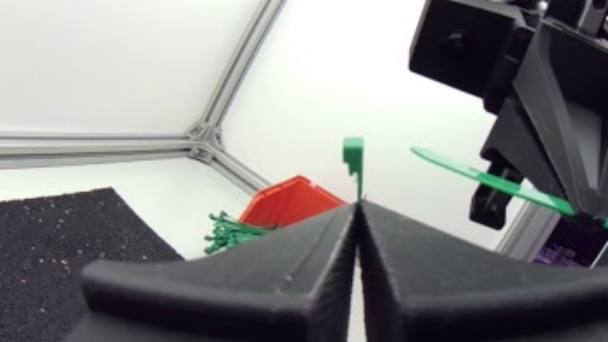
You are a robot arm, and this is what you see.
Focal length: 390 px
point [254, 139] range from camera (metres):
0.899
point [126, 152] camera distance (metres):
0.689
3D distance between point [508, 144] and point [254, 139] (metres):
0.784
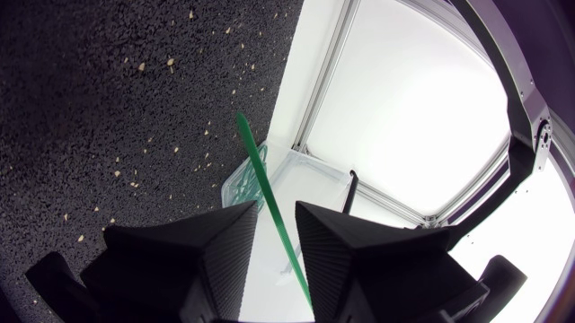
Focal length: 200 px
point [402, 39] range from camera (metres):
0.459
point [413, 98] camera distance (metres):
0.540
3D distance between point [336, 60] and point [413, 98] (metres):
0.281
